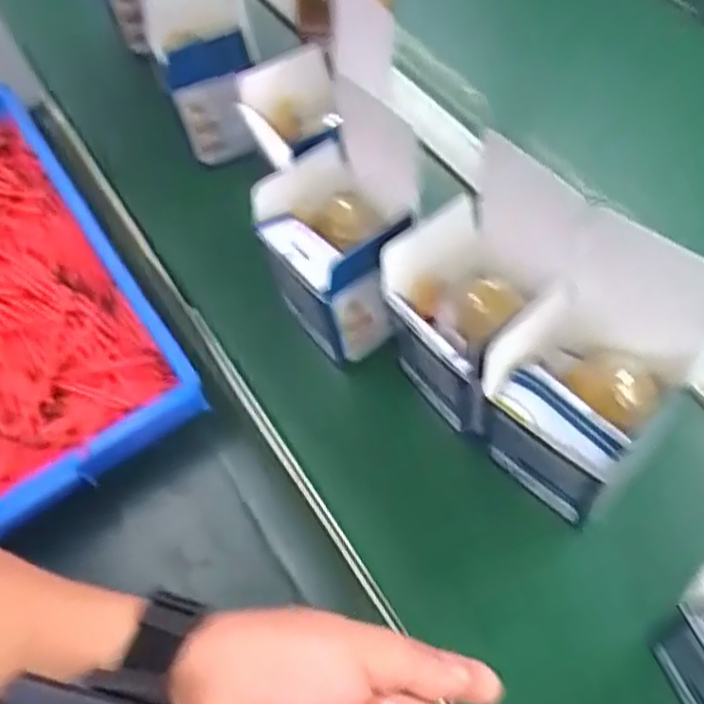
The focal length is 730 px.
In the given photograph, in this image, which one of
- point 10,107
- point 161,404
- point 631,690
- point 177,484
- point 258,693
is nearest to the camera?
point 258,693

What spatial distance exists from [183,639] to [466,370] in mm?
222

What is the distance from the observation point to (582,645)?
450 mm

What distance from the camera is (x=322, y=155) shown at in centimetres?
51.8

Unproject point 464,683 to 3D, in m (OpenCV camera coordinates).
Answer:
(0.050, 0.147, 0.327)

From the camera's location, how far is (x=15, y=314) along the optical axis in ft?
1.92

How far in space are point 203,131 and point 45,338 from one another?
23.4 cm

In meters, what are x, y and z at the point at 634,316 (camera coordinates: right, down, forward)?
(0.156, -0.019, 0.404)

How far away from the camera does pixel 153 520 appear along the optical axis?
1.830 ft

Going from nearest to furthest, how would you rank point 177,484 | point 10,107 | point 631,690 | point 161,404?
point 631,690, point 161,404, point 177,484, point 10,107

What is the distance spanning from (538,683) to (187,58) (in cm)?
53.0

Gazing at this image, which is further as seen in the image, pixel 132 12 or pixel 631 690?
pixel 132 12

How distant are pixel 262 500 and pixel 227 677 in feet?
0.87

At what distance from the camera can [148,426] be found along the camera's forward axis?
19.99 inches

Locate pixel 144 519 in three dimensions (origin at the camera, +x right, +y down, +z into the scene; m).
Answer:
(-0.157, 0.127, 0.558)

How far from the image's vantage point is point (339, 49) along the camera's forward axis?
51.5 centimetres

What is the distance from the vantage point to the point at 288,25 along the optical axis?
2.687ft

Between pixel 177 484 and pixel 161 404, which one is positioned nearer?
pixel 161 404

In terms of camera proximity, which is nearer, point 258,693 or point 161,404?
point 258,693

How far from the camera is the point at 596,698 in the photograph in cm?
44.2

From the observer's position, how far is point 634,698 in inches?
17.18

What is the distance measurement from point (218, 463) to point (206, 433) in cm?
2.5

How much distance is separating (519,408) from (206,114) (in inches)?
15.49
